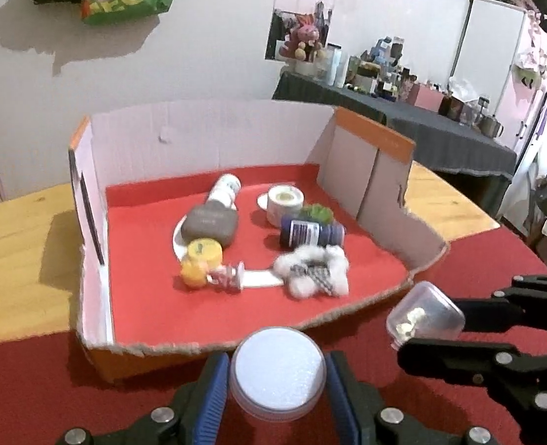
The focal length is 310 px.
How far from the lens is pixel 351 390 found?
0.082 metres

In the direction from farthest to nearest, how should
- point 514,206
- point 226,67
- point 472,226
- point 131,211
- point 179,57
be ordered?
point 514,206, point 226,67, point 179,57, point 472,226, point 131,211

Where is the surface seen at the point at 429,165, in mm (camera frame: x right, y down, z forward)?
(572, -235, 1016)

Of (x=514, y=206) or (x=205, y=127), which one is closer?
(x=205, y=127)

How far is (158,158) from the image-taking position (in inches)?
11.68

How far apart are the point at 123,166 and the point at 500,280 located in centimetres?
45.6

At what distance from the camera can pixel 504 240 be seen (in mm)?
397

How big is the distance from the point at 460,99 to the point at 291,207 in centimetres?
174.2

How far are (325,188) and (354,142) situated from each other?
8.0 cm

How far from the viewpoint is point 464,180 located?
1.491m

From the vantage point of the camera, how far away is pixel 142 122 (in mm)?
270

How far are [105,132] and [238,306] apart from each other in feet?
0.682

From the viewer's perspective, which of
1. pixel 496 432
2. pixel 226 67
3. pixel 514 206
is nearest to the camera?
pixel 496 432

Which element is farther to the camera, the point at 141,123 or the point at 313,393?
the point at 141,123

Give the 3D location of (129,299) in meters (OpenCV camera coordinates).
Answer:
(-0.108, 0.054, 0.204)

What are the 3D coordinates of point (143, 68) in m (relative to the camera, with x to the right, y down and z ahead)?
(-0.508, -0.642, 1.034)

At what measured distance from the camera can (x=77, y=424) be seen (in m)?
0.122

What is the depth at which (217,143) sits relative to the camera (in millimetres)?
320

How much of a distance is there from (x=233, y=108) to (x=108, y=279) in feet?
0.682

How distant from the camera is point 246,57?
3.926 ft

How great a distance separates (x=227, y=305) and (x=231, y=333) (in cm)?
2.6

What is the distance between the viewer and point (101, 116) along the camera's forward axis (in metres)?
0.244

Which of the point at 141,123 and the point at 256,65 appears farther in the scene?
the point at 256,65
